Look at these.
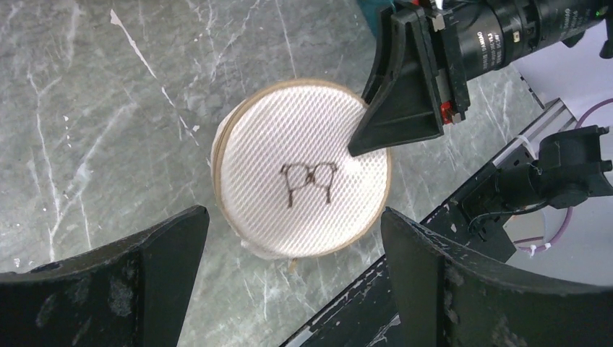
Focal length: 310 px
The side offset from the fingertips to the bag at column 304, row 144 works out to 0.4 cm right.
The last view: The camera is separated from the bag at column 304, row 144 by 26.6 cm.
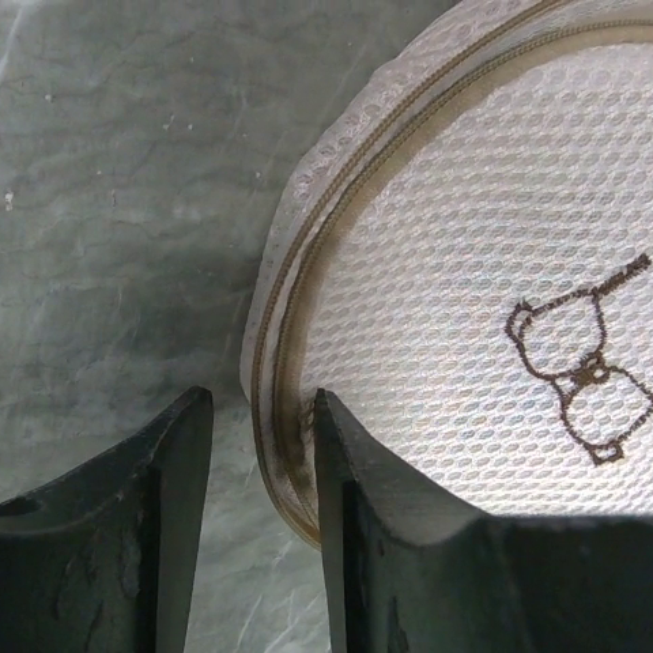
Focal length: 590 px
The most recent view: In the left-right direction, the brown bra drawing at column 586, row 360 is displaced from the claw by 8.3 cm right.
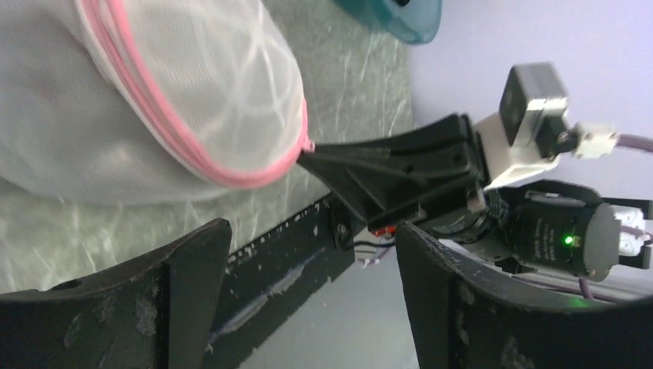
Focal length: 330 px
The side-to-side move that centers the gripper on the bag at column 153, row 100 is 7.0 cm left.
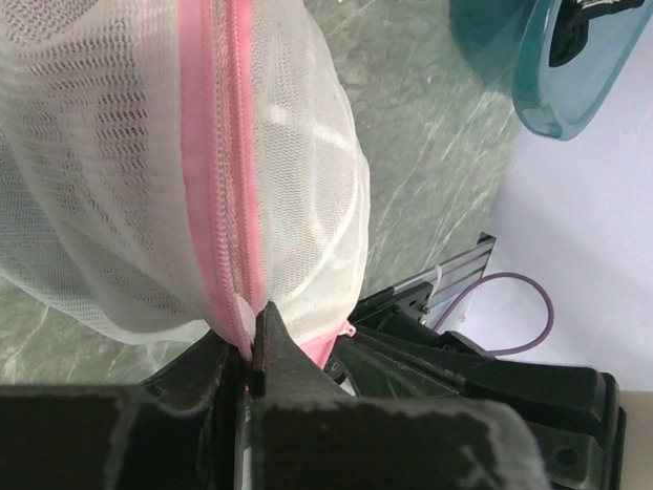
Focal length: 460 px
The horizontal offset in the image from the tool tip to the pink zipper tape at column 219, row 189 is 0.6 cm left.
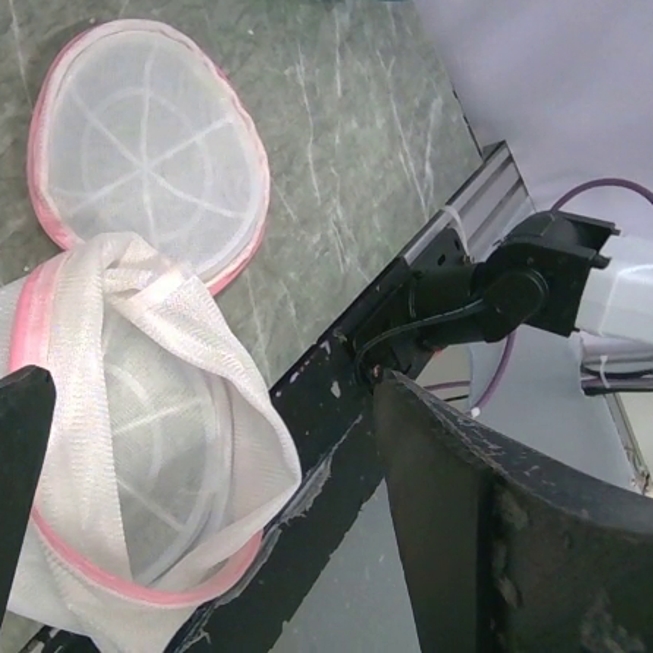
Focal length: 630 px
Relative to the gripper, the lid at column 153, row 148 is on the left.
